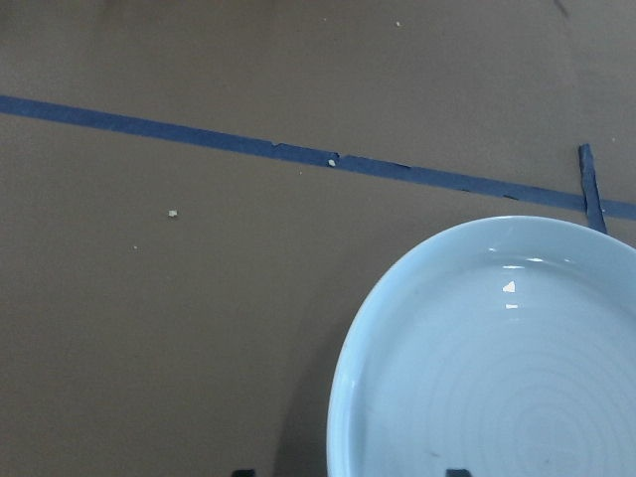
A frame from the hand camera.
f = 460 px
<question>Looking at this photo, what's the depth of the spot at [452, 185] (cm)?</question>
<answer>23.2 centimetres</answer>
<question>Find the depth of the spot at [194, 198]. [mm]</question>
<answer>206 millimetres</answer>
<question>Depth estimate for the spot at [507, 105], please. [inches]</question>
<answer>10.3 inches</answer>
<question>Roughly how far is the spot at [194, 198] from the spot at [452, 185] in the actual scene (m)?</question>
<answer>0.125 metres</answer>
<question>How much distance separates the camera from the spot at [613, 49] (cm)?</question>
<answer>29.8 centimetres</answer>
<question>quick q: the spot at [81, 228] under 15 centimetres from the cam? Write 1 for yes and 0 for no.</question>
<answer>0</answer>
